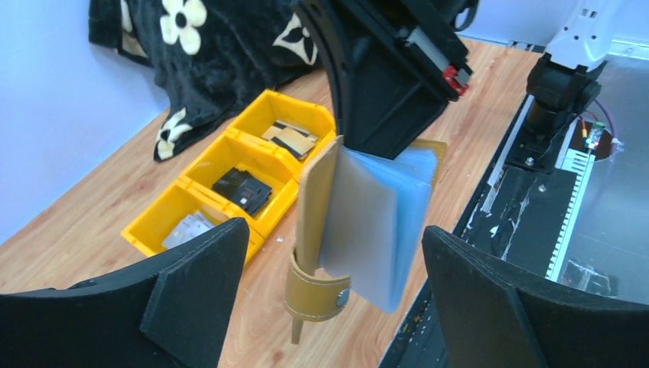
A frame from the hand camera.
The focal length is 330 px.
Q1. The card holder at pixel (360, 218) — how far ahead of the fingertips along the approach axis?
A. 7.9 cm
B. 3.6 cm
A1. B. 3.6 cm

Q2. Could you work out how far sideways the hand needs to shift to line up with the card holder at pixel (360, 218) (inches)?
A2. Right 0.7 in

